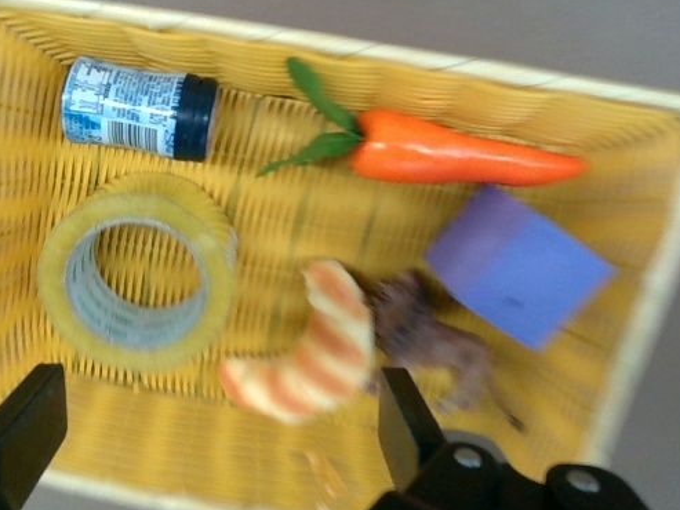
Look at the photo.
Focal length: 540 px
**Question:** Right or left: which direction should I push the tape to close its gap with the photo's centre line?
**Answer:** right

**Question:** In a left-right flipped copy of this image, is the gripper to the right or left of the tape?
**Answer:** left

